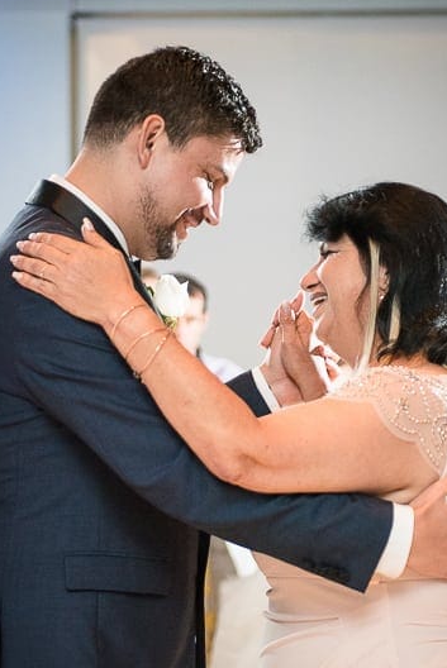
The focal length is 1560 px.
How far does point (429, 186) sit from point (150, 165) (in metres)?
3.95

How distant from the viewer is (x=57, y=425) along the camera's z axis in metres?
2.01

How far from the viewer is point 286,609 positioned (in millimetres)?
2218

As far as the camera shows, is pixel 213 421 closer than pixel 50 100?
Yes

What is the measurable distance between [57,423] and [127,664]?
12.7 inches

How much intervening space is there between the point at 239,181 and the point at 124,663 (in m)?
4.16

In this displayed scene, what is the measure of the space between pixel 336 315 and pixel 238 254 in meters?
3.80

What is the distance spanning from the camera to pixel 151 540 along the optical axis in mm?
2020

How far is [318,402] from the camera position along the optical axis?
207 centimetres

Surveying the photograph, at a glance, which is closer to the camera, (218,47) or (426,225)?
(426,225)

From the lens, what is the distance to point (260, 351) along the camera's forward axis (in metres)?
5.98

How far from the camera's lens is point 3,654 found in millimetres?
1967

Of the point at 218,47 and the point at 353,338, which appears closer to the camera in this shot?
the point at 353,338

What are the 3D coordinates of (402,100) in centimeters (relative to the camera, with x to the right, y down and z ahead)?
(68, -89, 603)

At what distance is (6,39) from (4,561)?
14.2 ft

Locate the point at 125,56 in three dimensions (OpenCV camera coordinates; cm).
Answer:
(-37, -106, 602)

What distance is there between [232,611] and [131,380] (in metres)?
2.45

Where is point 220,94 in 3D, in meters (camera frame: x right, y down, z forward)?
(0.00, -0.33, 2.17)

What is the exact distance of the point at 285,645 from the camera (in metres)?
2.20

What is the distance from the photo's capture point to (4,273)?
6.62ft

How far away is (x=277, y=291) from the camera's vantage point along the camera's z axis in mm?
6002
